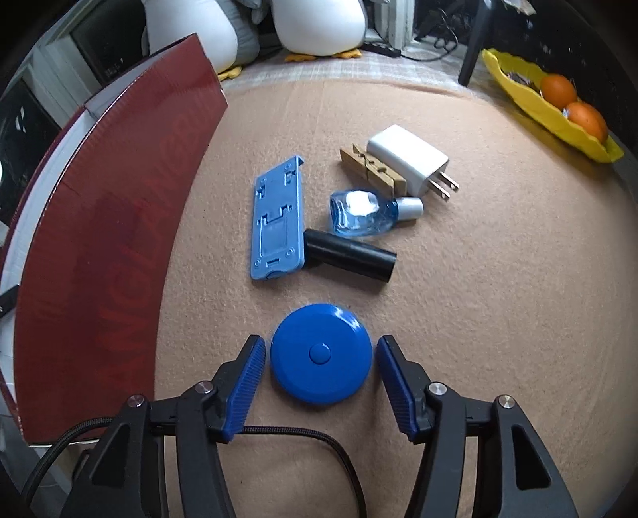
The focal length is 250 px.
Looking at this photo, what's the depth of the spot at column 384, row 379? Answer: 10.4 centimeters
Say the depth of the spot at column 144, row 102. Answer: 9.6 centimeters
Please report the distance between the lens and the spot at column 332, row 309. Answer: 11.7 centimeters
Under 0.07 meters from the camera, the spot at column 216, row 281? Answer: no
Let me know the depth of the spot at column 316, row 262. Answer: 14.0 centimeters
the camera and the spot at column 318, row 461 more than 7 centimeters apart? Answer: yes
